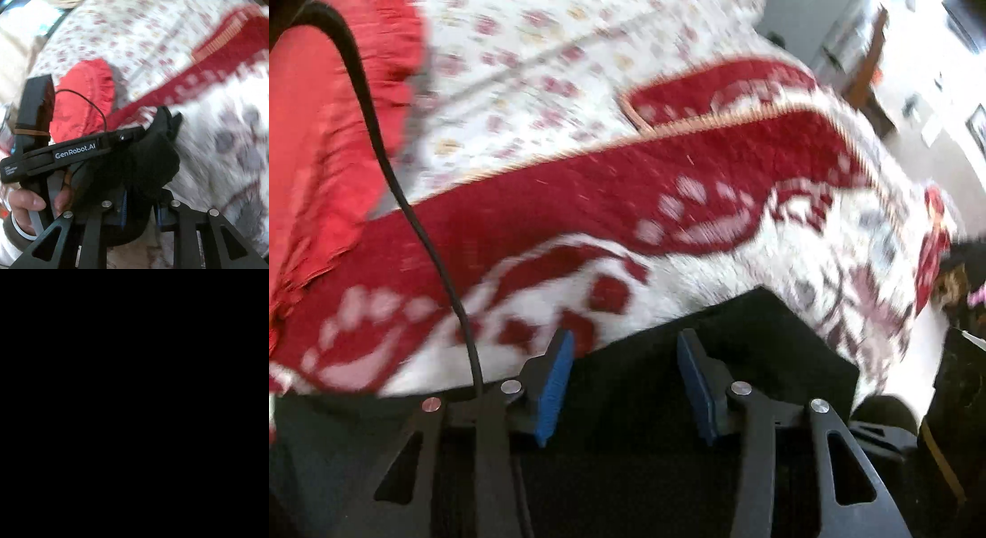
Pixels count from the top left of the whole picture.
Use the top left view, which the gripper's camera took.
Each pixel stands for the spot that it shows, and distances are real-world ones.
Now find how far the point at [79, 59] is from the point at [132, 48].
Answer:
about 24.9 cm
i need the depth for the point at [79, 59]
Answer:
about 46.0 cm
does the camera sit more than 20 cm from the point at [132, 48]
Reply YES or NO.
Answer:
YES
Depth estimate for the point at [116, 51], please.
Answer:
about 41.4 cm
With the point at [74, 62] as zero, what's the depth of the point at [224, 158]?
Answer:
about -37.7 cm
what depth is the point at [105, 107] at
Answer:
about 39.0 cm
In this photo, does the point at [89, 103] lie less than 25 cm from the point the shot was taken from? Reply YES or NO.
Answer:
NO
